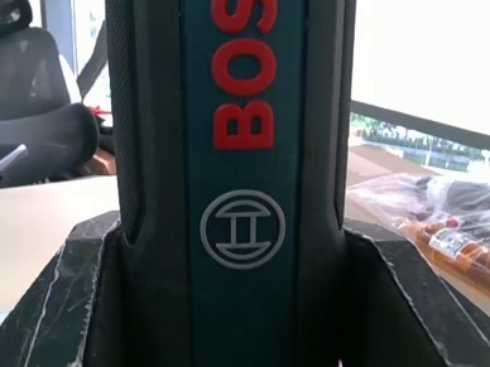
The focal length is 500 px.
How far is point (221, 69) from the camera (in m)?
0.062
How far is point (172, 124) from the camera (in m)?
0.064
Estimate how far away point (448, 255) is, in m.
0.479
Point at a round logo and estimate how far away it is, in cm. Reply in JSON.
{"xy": [244, 220], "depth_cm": 6.6}
